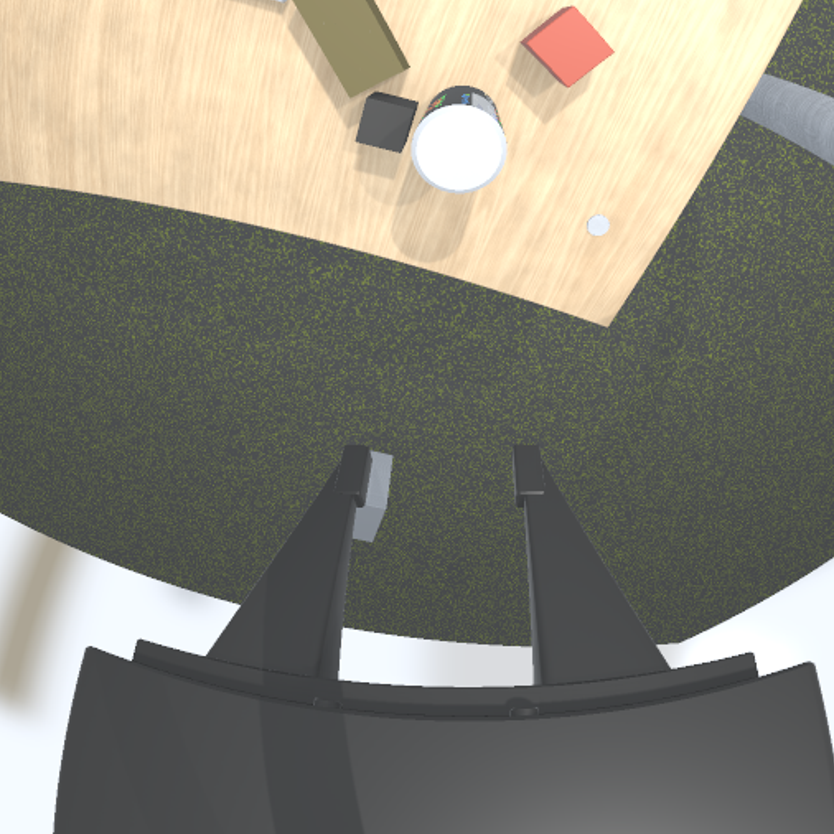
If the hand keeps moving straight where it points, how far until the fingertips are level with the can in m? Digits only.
0.242
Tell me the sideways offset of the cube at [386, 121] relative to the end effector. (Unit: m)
0.064 left
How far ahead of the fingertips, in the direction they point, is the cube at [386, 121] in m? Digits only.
0.323
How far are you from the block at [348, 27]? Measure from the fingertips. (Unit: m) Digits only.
0.351
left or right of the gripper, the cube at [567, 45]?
right
